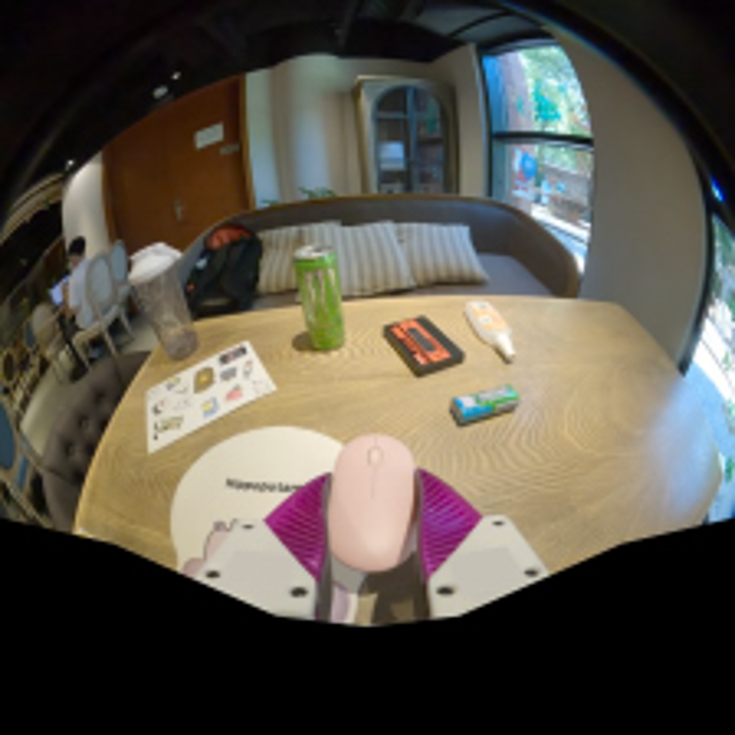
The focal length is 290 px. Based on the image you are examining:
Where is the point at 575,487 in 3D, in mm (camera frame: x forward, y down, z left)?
(224, 129, -222)

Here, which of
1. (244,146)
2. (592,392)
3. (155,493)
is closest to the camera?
(155,493)

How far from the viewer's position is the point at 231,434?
31.8 cm

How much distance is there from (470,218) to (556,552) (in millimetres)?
1459

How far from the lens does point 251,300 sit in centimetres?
110.7

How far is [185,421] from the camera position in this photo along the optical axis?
1.097ft

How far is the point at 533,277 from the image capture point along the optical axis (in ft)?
3.594

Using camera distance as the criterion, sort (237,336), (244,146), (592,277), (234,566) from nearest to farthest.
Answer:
(234,566), (237,336), (592,277), (244,146)

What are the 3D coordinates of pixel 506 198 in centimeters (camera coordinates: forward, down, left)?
(173.4, -129.5, -106.9)

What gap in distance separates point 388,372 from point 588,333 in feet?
1.375

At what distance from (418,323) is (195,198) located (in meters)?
3.130

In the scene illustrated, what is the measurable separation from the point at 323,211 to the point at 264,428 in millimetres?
1319

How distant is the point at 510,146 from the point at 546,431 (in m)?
2.249

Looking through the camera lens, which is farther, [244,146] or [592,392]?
[244,146]

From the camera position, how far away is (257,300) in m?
1.166

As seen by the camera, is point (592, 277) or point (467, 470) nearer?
point (467, 470)

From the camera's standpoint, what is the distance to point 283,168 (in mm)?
2183

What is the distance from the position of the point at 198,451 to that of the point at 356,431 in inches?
7.79

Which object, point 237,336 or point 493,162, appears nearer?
point 237,336

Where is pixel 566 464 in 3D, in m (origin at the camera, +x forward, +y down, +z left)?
(0.249, 0.109, -0.221)

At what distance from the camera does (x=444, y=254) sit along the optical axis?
1.093 m

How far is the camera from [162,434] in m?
0.316

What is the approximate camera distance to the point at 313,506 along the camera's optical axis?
0.112 meters
